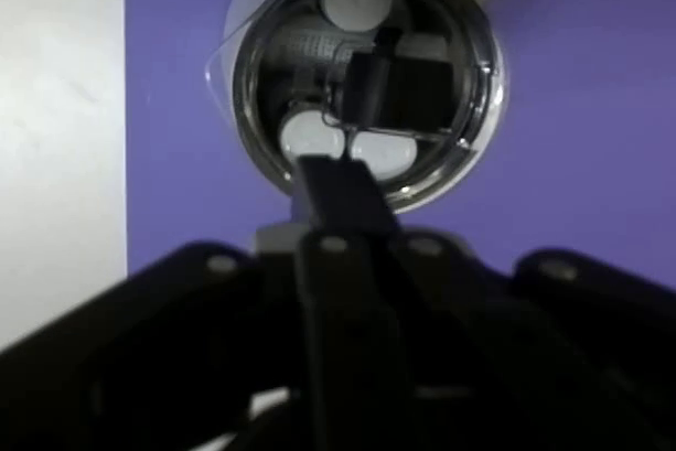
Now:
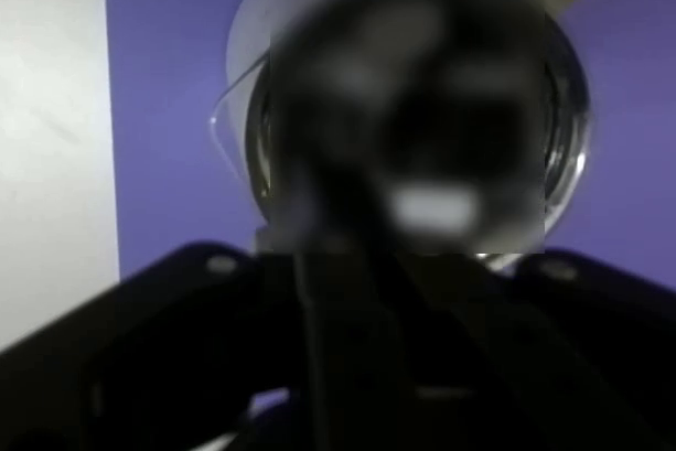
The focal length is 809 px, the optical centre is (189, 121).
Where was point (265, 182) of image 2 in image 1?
[248, 124]
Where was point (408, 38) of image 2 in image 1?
[363, 13]
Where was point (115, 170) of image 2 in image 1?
[125, 127]
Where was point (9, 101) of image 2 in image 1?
[38, 65]
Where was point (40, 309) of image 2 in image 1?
[56, 246]
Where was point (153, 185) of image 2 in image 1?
[157, 142]
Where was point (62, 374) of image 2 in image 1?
on the gripper
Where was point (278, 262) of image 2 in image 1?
on the gripper
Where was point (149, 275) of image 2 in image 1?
on the gripper
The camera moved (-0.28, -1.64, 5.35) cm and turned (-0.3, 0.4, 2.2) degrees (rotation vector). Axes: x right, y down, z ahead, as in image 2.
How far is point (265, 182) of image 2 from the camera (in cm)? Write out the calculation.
Same point in image 1: (248, 124)
Lens distortion: small
With the camera's turn undone = (248, 124) rotated by (0.3, -0.4, -2.2) degrees = (242, 118)
Parallax in y = 118 - 182 = -64 px
Pixels from centre = 118 - 121 = -3 px
Depth = (focal length * move down - pixels from centre * move ahead) / parallax = (809 * (-1.64) - (-3) * 5.35) / (-64) = (-1326.76 - (-16.05)) / (-64) = -1310.71 / (-64) = 20.5 cm
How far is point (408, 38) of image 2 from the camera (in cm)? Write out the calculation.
Same point in image 1: (363, 13)
Lens distortion: small
With the camera's turn undone = (363, 13) rotated by (0.3, -0.4, -2.2) degrees = (353, 2)
Parallax in x = 353 - 408 = -55 px
Pixels from centre = 353 - 189 = 164 px
Depth = (focal length * move right - pixels from centre * move ahead) / parallax = (809 * (-0.28) - 164 * 5.35) / (-55) = (-226.52 - 877.4) / (-55) = -1103.92 / (-55) = 20.1 cm
